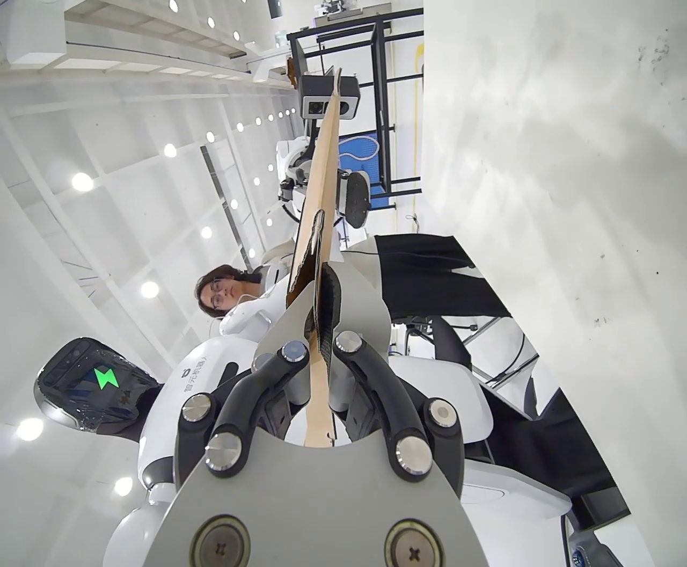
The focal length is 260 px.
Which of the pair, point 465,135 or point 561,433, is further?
point 561,433

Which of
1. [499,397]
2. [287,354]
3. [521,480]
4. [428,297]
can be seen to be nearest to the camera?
[287,354]

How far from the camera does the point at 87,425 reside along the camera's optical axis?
0.455 meters

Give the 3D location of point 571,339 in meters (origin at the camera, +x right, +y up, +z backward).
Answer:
(0.229, -0.063, -0.228)

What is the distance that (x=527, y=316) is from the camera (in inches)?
11.80

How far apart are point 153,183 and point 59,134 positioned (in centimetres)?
116.5

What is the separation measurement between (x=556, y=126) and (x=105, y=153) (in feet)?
14.206

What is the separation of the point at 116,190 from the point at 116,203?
161mm

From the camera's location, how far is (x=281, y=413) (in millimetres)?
81

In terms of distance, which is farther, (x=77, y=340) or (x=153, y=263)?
(x=153, y=263)

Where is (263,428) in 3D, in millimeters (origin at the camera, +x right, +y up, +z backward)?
(-19, -44, -71)

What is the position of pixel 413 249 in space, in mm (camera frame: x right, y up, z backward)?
(336, 99, -1071)

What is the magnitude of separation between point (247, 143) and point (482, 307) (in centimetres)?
593.7

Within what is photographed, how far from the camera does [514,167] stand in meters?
0.297

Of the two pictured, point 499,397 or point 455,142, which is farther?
point 499,397

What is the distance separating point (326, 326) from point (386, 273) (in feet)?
3.129

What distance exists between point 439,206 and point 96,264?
3704mm

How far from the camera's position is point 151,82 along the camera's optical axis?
357.3 cm

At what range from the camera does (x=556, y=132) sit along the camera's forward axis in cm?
22.0

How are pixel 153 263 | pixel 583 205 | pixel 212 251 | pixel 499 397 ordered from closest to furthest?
pixel 583 205 < pixel 499 397 < pixel 153 263 < pixel 212 251

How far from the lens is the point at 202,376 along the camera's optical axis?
17.52 inches

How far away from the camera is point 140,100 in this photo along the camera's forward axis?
11.224ft

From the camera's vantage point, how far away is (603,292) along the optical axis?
18.9 centimetres
